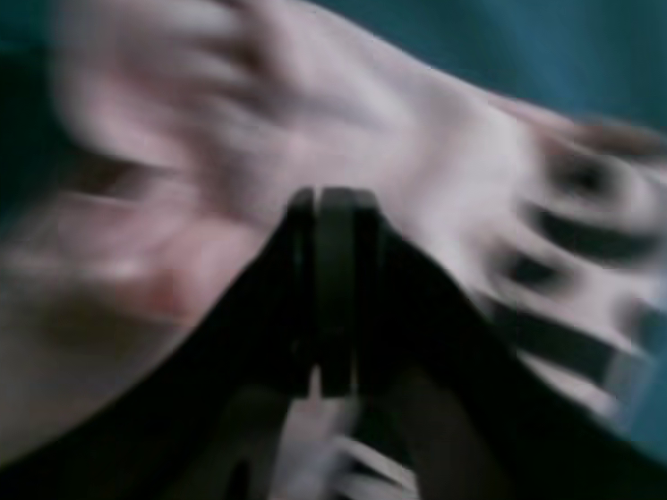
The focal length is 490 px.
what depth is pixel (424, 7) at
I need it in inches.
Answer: Around 8.9 in
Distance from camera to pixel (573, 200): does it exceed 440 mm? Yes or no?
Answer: No
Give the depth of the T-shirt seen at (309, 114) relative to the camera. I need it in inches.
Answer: Around 7.5 in
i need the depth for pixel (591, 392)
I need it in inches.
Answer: Around 6.9 in
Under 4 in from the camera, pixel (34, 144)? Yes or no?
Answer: No
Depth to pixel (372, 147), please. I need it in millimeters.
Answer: Around 189 mm
